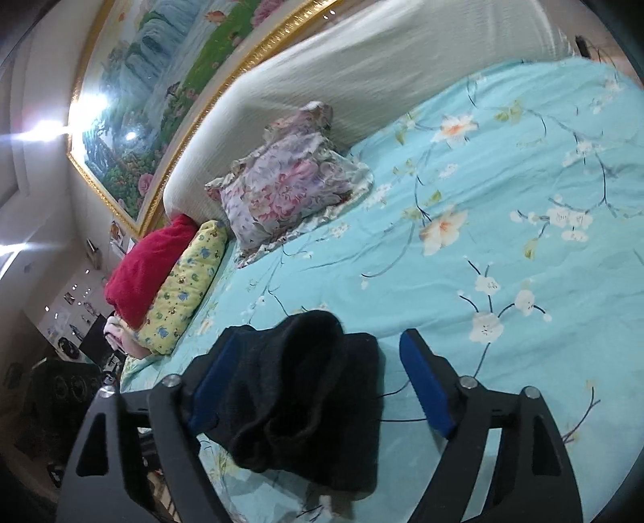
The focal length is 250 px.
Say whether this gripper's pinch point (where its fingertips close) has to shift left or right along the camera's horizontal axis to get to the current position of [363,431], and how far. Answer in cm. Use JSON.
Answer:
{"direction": "right", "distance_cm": 3.0}

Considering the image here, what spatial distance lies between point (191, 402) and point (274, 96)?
0.630 m

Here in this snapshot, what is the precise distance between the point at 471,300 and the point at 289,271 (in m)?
0.349

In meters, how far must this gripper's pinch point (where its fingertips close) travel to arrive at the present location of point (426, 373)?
0.061

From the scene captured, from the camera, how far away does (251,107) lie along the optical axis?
51.5 centimetres

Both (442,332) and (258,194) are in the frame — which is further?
(258,194)

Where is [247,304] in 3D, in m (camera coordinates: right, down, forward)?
(-0.153, 0.082, 0.501)

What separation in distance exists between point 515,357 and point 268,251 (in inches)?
22.03

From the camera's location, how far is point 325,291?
14.03 inches

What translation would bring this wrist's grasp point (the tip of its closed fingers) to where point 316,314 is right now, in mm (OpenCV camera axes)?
(-4, -7, 20)

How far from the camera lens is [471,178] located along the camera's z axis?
26.0 cm

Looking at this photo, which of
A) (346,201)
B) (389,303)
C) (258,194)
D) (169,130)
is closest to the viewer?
(389,303)

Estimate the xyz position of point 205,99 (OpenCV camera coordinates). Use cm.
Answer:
(-43.0, -61.4, 69.8)

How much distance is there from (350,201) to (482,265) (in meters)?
0.332

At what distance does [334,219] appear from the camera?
19.15 inches

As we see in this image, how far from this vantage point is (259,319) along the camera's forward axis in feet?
1.405

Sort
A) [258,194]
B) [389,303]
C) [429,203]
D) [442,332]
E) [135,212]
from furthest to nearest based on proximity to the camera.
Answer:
[135,212]
[258,194]
[429,203]
[389,303]
[442,332]

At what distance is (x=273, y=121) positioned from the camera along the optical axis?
527 mm

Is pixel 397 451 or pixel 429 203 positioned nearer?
pixel 397 451

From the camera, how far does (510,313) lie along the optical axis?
0.138 m

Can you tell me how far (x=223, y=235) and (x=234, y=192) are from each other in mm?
248

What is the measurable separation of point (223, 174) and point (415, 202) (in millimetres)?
573

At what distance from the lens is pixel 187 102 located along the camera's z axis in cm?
72.1

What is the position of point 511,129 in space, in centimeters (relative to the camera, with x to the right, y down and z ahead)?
(28.3, -20.3, 24.5)

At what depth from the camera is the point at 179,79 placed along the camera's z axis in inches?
25.46

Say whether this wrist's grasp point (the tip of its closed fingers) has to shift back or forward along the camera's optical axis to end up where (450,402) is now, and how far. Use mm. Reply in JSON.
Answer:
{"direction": "back", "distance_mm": 64}
